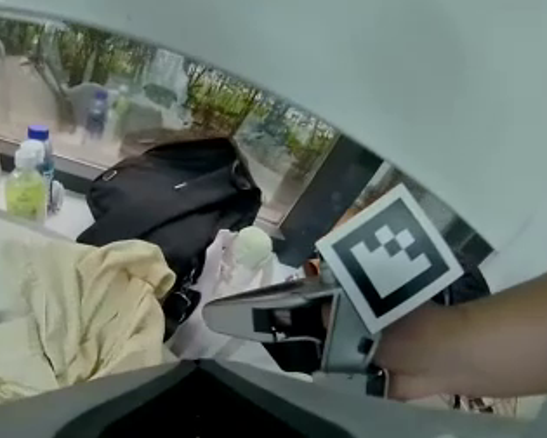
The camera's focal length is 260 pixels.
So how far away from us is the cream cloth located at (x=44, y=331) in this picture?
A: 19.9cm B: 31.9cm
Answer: A
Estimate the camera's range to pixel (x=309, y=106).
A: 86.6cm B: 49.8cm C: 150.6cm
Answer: B
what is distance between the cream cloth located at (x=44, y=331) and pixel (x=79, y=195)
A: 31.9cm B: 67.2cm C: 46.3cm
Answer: C
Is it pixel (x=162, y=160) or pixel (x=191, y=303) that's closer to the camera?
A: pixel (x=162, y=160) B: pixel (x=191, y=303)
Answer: B
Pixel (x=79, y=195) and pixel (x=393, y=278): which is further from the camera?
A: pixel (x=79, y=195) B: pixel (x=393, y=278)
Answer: A
